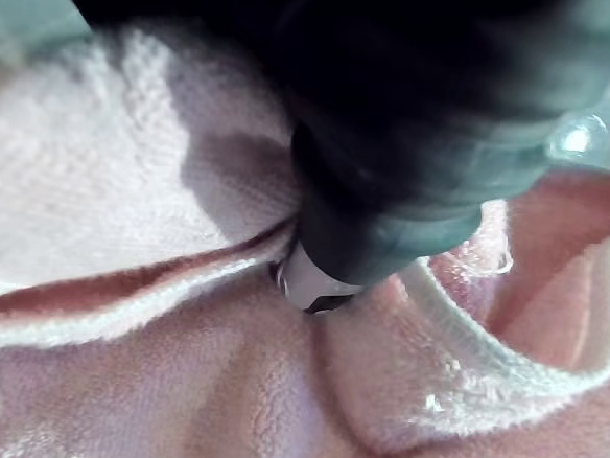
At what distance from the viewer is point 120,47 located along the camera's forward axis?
72mm

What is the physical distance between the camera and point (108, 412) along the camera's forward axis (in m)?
0.085

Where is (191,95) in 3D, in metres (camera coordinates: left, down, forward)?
(0.029, -0.033, 0.080)

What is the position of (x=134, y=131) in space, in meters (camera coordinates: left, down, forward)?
(0.043, -0.024, 0.081)

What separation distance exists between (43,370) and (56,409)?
0.038 ft

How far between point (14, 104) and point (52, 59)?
1.4 centimetres

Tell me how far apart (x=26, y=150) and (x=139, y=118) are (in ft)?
0.087

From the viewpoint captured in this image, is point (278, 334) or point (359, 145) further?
point (278, 334)

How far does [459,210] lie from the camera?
71 mm

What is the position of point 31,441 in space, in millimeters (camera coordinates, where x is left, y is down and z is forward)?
(73, 57, 80)

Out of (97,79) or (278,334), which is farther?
(278,334)

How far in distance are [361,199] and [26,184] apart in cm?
8.3

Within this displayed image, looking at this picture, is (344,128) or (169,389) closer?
(344,128)

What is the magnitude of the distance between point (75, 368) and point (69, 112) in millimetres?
69

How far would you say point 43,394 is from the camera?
0.085m

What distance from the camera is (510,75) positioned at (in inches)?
1.80

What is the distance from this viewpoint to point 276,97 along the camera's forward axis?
0.258 feet

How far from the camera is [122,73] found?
0.247ft

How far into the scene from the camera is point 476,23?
43mm

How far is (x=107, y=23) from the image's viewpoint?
69 mm
